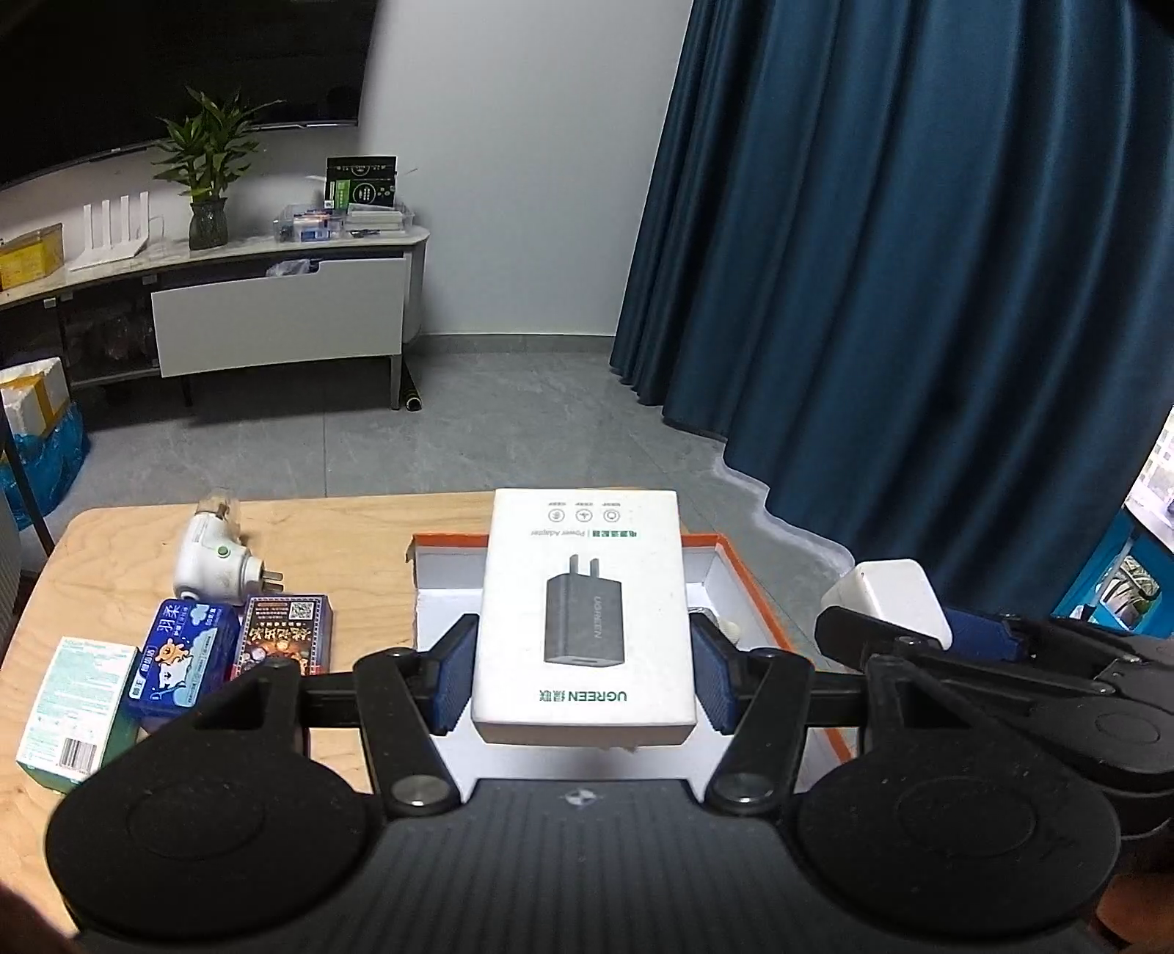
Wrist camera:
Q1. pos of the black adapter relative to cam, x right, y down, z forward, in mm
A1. (-1, 26, 138)

